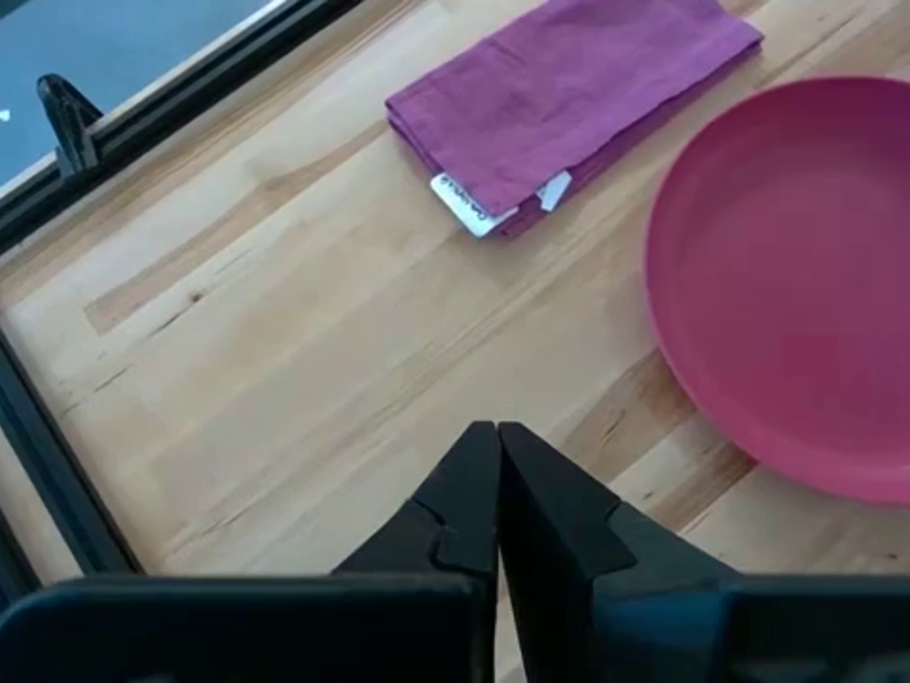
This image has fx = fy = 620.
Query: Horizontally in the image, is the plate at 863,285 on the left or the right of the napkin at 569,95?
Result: Right.
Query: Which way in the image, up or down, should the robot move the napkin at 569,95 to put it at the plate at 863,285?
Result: Down.
